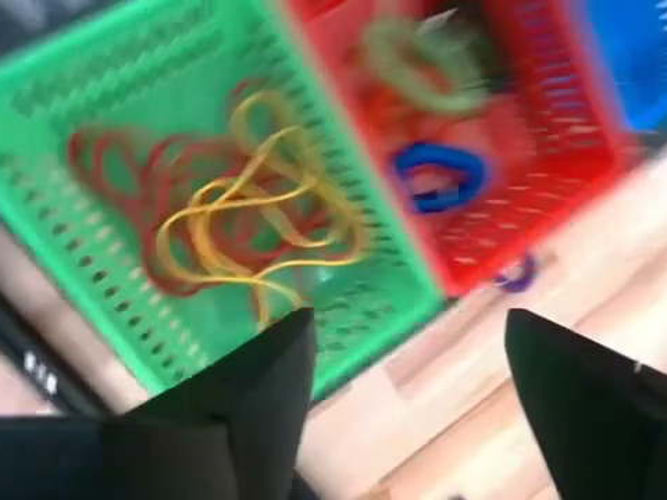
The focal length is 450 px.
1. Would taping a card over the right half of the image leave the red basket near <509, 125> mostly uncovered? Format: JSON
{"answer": "no"}
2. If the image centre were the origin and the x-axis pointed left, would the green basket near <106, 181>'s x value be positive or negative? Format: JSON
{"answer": "positive"}
